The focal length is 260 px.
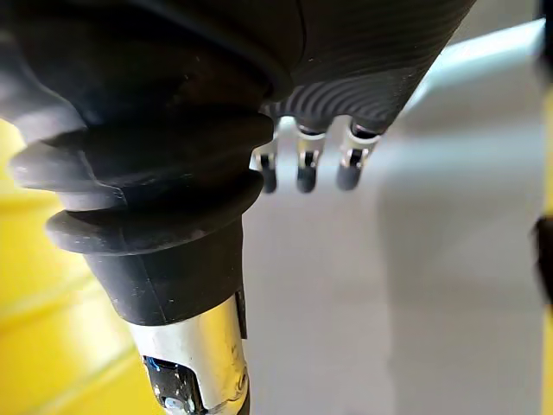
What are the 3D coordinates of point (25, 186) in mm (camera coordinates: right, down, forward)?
(-53, -7, 56)

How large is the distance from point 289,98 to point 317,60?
0.023 m

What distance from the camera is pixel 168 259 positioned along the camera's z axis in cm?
7.4

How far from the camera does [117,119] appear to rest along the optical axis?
5.0 centimetres

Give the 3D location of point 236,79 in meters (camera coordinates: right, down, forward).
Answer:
(-0.007, -0.030, 0.057)

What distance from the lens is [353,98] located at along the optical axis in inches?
3.43

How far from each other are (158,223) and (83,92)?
0.029 meters

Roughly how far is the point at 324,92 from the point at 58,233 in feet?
0.276

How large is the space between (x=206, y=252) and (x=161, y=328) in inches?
1.35

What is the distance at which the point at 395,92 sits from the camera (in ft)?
0.269

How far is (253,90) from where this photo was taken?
0.203 feet

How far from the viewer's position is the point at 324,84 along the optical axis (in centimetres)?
7.9

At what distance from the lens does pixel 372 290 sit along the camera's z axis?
0.517m

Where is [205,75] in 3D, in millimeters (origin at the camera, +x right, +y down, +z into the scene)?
(-13, -28, 52)

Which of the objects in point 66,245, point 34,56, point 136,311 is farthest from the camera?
point 136,311

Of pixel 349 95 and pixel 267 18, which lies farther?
pixel 349 95

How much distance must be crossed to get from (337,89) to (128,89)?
6.1cm

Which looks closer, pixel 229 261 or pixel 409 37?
pixel 409 37

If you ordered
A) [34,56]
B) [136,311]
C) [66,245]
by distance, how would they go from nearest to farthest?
[34,56]
[66,245]
[136,311]

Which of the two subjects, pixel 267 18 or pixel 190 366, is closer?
pixel 267 18

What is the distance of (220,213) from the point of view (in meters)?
0.066

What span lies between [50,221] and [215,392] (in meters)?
0.078

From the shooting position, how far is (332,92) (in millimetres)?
84
